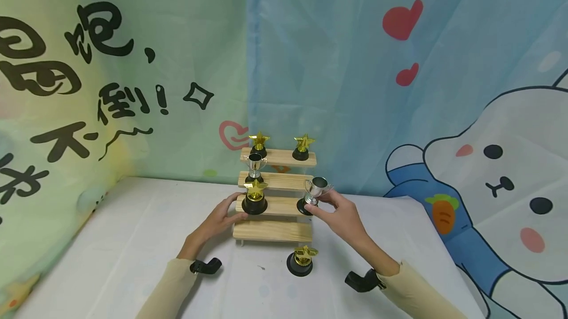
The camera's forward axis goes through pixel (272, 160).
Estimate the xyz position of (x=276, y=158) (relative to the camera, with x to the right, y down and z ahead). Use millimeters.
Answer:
(11, -5, 586)

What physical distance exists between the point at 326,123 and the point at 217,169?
375 millimetres

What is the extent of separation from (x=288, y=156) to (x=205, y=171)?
0.294 metres

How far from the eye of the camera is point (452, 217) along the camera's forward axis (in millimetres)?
668

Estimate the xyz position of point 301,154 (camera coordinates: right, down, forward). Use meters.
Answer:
(0.076, -0.016, 0.586)

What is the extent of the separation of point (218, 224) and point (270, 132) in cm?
28.6

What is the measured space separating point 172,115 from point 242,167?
26.1 centimetres

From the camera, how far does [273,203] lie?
1.878 ft

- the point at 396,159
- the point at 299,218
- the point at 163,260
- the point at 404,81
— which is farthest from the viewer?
the point at 396,159

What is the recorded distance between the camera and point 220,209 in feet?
1.835

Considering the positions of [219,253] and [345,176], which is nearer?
[219,253]

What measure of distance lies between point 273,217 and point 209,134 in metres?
0.311

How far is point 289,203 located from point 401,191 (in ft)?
1.433

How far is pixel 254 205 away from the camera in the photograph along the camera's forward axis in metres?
0.558

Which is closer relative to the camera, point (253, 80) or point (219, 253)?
point (253, 80)

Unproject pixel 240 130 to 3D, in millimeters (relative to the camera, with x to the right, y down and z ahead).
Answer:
(-86, -87, 590)

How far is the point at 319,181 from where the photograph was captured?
1.374 ft

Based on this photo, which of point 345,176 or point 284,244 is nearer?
point 284,244

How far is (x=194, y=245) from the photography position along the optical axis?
19.46 inches

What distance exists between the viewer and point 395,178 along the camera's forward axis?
71.9 cm

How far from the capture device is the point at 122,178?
2.341ft

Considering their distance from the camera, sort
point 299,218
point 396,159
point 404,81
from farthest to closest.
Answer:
1. point 396,159
2. point 299,218
3. point 404,81

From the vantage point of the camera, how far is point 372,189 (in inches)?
29.49
